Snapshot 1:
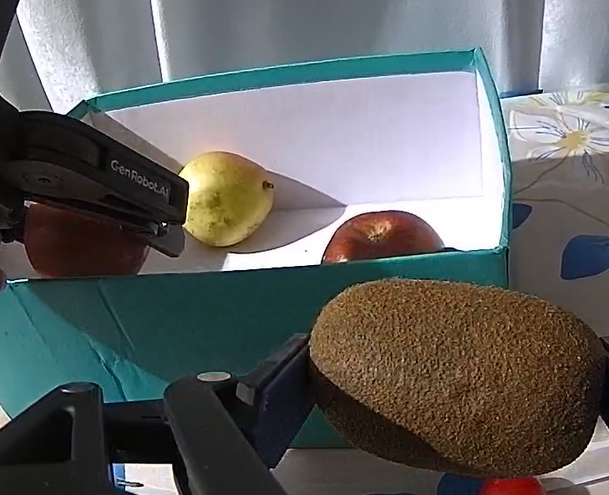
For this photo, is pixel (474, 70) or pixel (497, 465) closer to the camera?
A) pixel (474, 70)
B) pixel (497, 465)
B

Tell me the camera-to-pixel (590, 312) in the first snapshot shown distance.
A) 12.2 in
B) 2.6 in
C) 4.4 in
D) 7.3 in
A

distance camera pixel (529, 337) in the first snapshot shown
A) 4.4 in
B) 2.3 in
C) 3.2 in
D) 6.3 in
A

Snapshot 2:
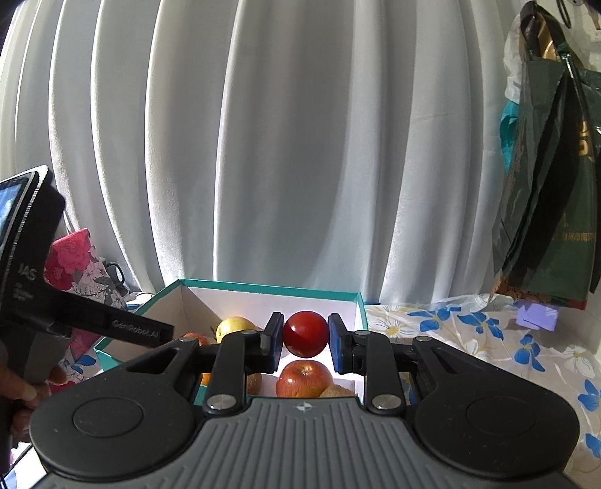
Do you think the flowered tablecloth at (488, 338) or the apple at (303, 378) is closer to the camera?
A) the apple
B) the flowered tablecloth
A

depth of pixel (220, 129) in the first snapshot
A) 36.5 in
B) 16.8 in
B

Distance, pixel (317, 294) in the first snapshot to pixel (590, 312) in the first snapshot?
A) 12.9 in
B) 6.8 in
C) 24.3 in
B

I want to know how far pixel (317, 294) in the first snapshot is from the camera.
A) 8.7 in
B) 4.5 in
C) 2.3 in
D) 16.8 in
A

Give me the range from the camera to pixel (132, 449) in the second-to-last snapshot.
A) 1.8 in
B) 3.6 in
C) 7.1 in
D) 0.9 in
B

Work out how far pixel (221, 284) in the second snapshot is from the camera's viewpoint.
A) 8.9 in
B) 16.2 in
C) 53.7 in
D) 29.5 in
B

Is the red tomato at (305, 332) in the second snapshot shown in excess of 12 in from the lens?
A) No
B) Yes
A

